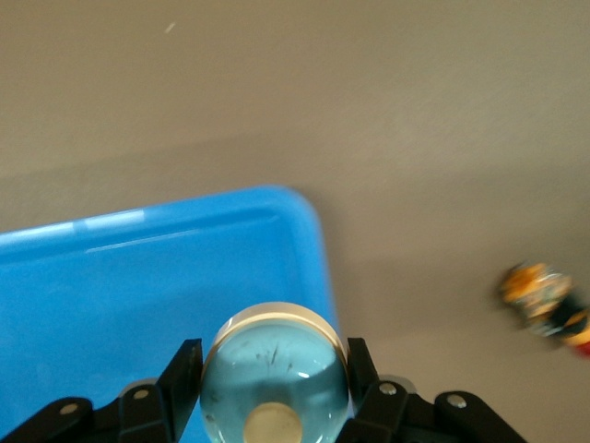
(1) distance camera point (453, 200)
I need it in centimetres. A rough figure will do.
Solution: ~28 cm
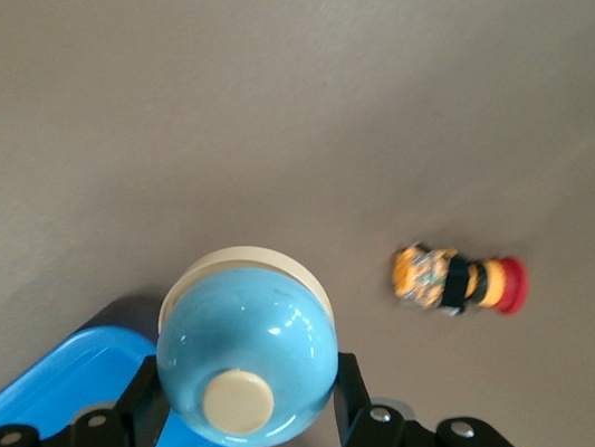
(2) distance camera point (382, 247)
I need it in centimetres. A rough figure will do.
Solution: ~30 cm
